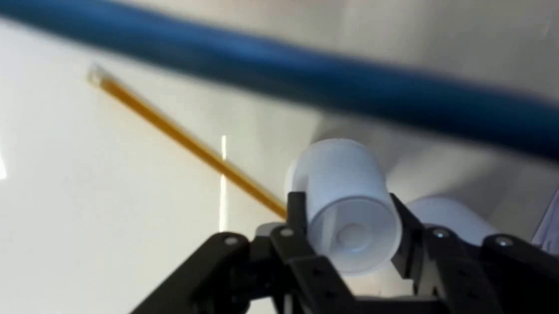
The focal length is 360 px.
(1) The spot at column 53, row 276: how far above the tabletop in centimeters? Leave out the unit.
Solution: 0.0
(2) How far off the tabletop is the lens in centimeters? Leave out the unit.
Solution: 17.7
